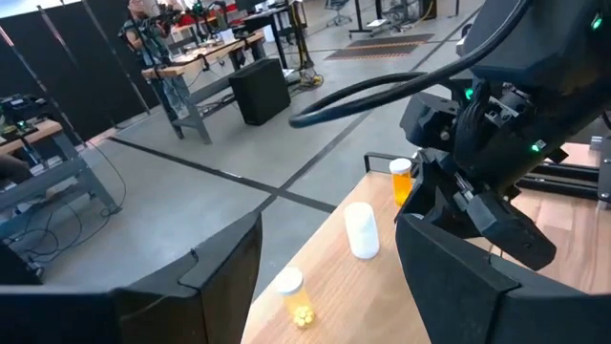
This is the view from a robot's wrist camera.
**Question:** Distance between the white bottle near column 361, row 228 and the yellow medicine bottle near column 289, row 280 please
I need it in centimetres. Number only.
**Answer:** 10.2

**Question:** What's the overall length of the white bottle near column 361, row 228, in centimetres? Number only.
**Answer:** 6.8

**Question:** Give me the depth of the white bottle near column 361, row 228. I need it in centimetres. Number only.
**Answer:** 34.0

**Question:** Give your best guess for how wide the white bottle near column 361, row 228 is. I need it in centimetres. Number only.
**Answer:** 3.2

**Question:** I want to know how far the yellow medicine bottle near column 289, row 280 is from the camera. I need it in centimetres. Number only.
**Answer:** 28.2

